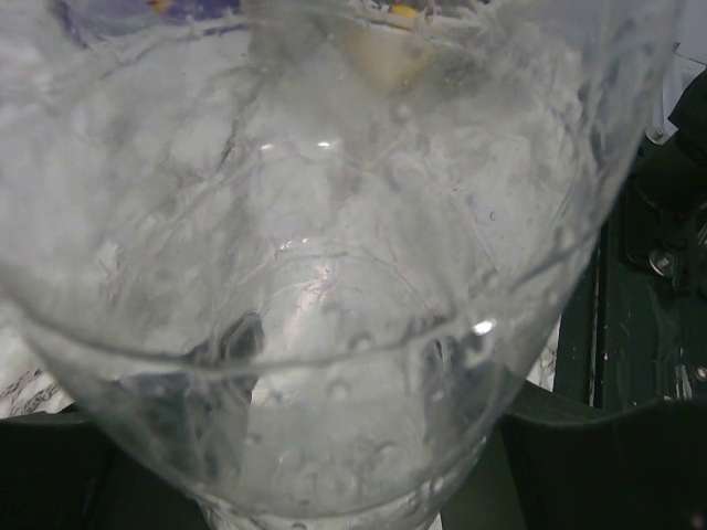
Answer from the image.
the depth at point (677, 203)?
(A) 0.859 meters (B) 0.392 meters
B
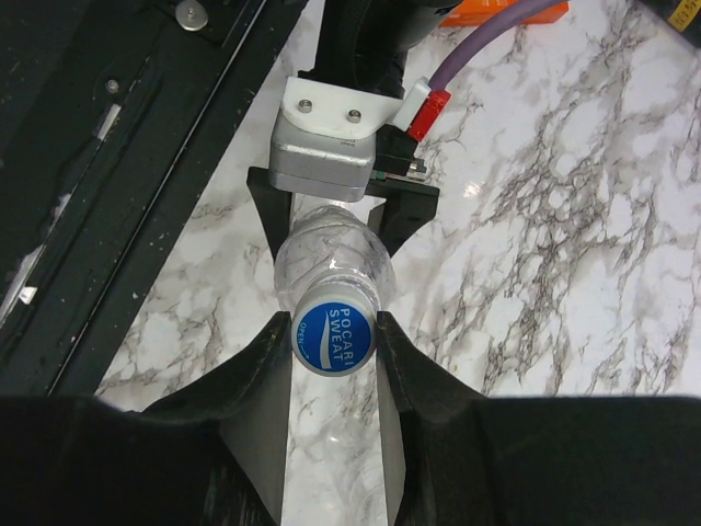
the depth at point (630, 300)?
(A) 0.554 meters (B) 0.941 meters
A
